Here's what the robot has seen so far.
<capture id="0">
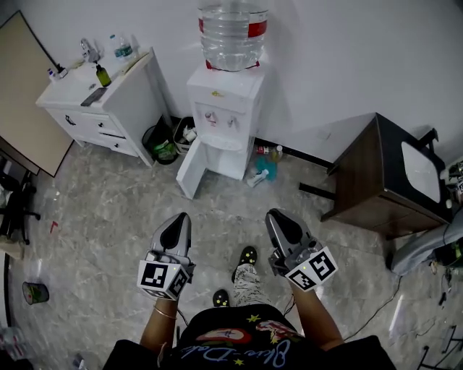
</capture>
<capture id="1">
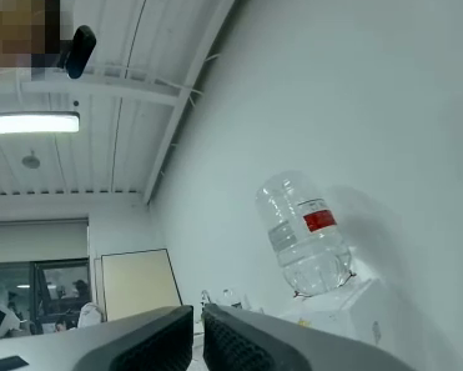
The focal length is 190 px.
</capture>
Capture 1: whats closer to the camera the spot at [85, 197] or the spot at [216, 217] spot at [216, 217]
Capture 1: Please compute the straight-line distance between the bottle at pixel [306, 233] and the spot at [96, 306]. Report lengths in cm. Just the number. 230
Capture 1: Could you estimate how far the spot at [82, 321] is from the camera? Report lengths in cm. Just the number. 125
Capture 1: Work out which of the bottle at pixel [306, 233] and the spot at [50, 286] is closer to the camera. bottle at pixel [306, 233]
